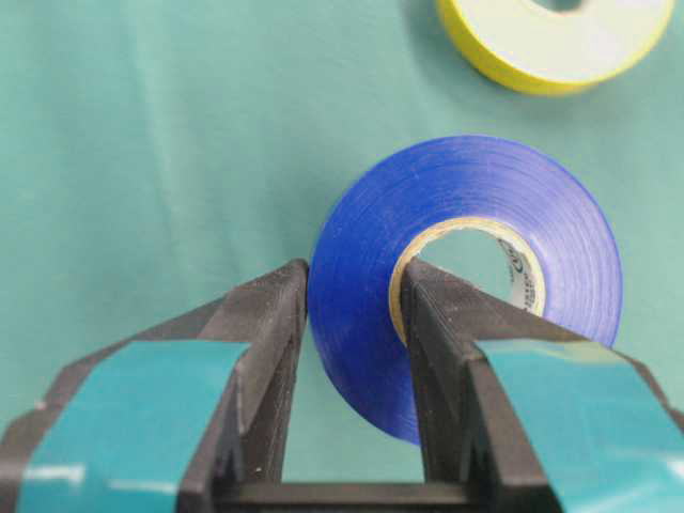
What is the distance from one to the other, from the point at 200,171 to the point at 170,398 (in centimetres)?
15.2

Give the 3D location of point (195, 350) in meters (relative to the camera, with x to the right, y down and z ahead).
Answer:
(-0.020, 0.014, 0.100)

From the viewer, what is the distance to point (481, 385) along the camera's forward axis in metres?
0.086

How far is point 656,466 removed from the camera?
0.070 meters

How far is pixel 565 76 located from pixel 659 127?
1.89 inches

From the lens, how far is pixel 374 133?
0.234 m

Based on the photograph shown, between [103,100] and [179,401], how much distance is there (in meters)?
0.167

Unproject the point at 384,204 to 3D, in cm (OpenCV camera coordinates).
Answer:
(1.2, -1.0, 15.1)

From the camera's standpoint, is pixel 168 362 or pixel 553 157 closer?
pixel 168 362

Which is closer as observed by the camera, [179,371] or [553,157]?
[179,371]

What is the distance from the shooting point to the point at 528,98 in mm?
239

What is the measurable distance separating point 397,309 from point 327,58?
114 mm

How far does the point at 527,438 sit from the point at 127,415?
4.5 cm

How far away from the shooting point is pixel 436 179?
0.150 m

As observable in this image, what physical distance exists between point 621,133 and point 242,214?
0.137 m

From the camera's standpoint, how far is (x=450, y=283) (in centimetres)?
12.9

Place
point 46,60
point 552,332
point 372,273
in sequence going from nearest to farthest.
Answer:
point 552,332 → point 372,273 → point 46,60

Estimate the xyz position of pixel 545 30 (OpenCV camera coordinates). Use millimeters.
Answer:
(70, -72, 221)

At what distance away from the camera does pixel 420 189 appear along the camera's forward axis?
0.493 feet

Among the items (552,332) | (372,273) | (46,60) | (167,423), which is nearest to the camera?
(167,423)

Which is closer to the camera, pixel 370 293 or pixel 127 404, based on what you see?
pixel 127 404

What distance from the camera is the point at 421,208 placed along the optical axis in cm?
15.0

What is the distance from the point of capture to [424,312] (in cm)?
12.1
